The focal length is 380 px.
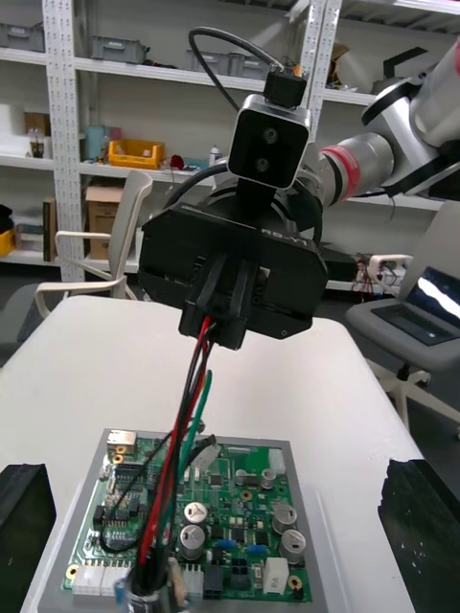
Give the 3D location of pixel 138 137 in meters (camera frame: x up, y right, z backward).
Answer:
(1.213, -0.637, -2.700)

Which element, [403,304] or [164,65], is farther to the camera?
[164,65]

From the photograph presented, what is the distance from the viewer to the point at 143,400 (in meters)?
0.63

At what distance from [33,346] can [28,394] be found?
0.15 m

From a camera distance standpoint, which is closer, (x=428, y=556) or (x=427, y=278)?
(x=428, y=556)

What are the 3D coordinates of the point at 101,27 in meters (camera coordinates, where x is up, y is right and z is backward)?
(1.749, -0.789, -2.334)

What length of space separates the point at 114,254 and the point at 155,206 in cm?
155.9

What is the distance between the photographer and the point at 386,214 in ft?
9.71

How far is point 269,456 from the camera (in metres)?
0.37

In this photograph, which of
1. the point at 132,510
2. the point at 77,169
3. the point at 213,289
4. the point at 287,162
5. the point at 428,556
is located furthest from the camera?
the point at 77,169

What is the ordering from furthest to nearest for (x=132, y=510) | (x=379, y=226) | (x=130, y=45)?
(x=379, y=226) → (x=130, y=45) → (x=132, y=510)

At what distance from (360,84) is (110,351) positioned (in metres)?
2.55

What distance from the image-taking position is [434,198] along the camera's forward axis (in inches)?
103.52

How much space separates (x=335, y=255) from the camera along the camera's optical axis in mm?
2965

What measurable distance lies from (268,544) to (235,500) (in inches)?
1.79

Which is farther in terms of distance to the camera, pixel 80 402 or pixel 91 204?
pixel 91 204

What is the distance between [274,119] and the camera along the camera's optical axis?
20.6 centimetres

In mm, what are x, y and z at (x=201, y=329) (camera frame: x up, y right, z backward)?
(-11, -11, -172)

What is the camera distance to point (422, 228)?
9.912ft

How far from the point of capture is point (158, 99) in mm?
2593

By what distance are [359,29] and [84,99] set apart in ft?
5.99

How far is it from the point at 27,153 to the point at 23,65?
1.729 feet

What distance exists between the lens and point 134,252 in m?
2.66
